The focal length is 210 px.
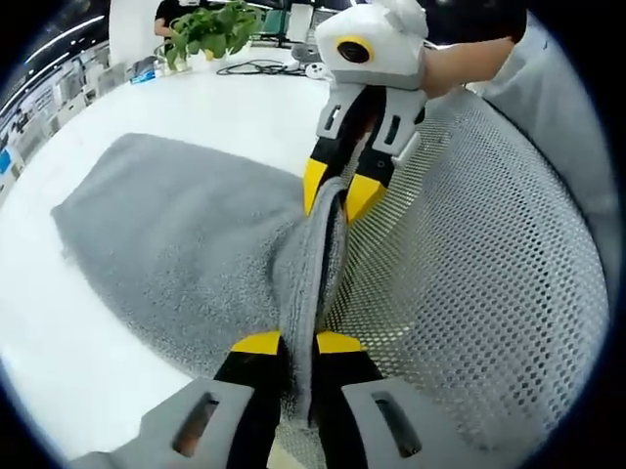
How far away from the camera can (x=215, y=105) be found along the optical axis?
0.308 meters

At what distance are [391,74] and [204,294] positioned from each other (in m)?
0.196

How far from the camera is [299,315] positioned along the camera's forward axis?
3.95 inches

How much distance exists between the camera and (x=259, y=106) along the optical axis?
31.8 centimetres

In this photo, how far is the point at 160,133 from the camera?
23.8 cm

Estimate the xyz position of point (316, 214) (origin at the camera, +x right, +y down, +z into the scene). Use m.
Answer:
(0.006, -0.015, 0.133)

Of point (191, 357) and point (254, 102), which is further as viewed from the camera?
point (254, 102)

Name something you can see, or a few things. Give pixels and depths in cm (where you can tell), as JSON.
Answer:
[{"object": "potted plant", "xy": [210, 29]}, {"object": "grey towel", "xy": [181, 234], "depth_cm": 14.4}, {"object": "grey mesh chair", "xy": [469, 264]}]

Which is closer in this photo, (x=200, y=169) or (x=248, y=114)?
(x=200, y=169)

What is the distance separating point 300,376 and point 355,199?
121 millimetres

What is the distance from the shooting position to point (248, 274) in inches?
5.09

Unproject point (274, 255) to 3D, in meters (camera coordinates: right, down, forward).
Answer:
(-0.022, 0.012, 0.139)

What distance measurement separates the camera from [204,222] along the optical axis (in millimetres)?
157

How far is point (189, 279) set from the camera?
125 millimetres

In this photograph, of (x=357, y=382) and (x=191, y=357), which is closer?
(x=357, y=382)

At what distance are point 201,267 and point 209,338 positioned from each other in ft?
0.166

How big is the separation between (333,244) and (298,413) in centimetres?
10.3

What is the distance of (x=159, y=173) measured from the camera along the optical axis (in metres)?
0.192
